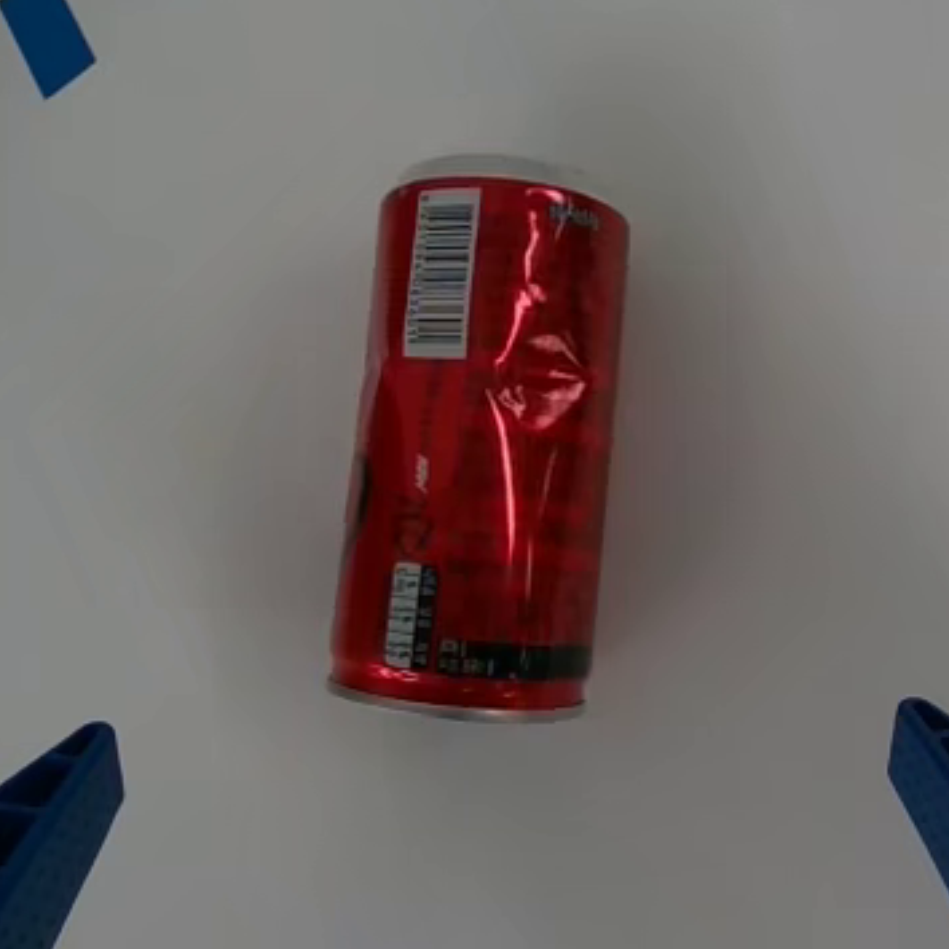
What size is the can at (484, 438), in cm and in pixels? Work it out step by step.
Real size ≈ 10.1 cm
Edge pixels: (454, 715), (515, 164)
Apparent size = √((515 - 454)² + (715 - 164)²) = 554 px
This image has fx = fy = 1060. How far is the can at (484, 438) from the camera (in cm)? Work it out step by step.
Depth = focal length × real size / apparent size = 1060 × 10.1 / 554 = 19.3 cm
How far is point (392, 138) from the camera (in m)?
0.261
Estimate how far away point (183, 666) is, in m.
0.260
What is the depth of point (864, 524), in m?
0.220
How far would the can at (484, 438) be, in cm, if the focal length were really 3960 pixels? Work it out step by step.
Depth = focal length × real size / apparent size = 3960 × 10.1 / 554 = 72.2 cm
